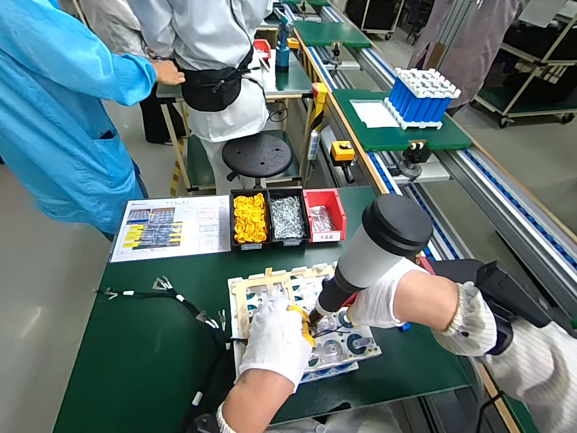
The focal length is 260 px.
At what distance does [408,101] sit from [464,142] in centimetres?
28.5

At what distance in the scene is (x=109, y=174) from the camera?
0.839 meters

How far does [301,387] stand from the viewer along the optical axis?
50.9 cm

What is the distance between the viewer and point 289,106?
2.031 meters

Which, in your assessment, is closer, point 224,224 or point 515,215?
point 224,224

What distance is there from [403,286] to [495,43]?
1.673 meters

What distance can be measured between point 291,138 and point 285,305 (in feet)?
6.151

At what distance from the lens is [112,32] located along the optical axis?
151.0cm

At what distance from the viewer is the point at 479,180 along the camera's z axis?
99.5cm

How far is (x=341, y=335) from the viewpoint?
1.460 ft

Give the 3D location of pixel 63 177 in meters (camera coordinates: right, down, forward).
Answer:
(-0.665, -0.116, 0.761)

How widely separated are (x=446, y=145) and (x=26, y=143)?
56.35 inches

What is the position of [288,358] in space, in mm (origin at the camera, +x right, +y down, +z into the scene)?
(0, 196, 356)

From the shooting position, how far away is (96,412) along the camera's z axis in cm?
46.8

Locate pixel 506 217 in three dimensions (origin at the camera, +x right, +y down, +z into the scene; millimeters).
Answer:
(763, 4, 900)

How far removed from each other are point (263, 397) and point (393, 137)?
3.339ft

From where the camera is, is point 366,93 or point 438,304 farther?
point 366,93

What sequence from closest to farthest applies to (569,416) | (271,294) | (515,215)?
(569,416) < (271,294) < (515,215)

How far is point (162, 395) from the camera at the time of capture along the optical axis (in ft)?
1.622

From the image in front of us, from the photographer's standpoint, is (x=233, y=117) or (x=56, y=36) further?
(x=233, y=117)

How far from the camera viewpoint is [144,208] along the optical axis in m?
0.765

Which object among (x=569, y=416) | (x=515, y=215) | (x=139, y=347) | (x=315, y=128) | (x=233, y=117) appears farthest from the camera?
(x=315, y=128)

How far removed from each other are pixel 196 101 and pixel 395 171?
0.871 meters
